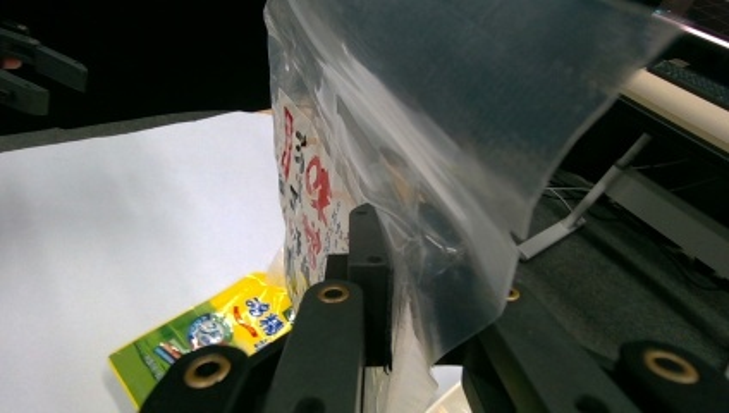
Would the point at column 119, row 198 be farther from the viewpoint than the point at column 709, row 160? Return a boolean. False
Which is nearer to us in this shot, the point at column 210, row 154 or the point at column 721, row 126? The point at column 210, row 154
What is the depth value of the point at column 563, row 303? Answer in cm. 142.2 cm
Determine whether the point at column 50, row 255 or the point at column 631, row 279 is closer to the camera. The point at column 50, row 255
